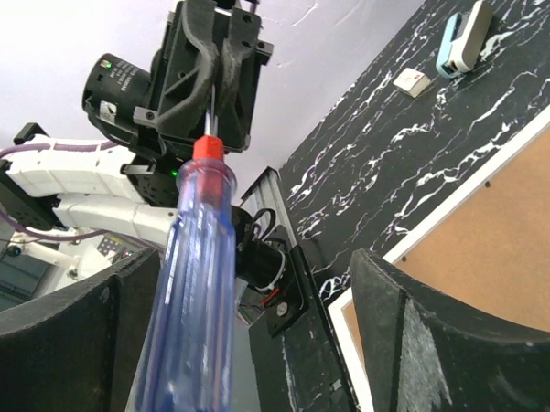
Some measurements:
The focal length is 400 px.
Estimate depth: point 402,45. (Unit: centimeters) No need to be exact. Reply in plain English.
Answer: Close to 67 centimetres.
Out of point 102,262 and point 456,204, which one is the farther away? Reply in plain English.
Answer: Point 102,262 is the farther one.
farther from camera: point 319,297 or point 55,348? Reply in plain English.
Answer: My answer is point 319,297.
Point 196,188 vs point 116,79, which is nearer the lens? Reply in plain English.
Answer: The closer one is point 196,188.
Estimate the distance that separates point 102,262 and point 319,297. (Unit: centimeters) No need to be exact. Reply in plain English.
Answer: Best guess: 76 centimetres.
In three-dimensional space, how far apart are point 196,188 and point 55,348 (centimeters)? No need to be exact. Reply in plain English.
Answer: My estimate is 8 centimetres.
